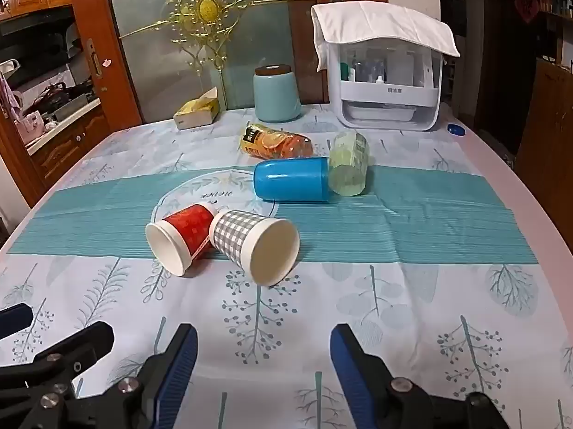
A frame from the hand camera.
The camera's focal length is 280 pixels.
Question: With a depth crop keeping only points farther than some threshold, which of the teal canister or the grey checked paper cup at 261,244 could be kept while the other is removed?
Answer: The teal canister.

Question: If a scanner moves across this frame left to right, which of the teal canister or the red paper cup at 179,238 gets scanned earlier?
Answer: The red paper cup.

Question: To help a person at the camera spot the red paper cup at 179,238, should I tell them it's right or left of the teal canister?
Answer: Left.

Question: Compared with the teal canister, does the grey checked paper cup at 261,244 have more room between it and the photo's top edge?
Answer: Yes.

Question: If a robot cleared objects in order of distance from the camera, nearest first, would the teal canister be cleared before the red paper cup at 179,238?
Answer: No.

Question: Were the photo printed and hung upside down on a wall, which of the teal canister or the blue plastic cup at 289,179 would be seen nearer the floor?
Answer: The teal canister.

